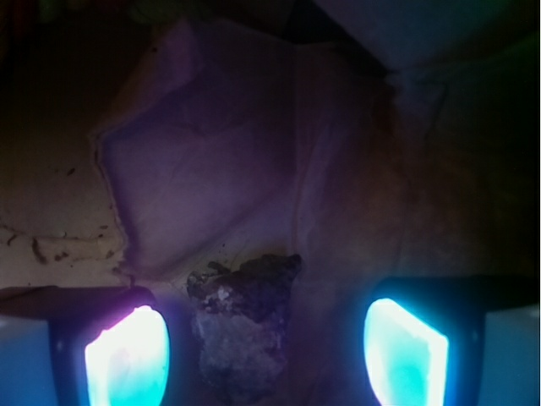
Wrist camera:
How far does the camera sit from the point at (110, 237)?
3.3 in
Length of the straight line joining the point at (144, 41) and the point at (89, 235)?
2.4 in
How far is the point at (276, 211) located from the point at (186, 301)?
1.6 in
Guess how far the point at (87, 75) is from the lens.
3.1 in
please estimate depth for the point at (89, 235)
3.3 in
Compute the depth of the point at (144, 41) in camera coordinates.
3.3 in
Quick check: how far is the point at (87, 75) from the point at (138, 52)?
0.7 in
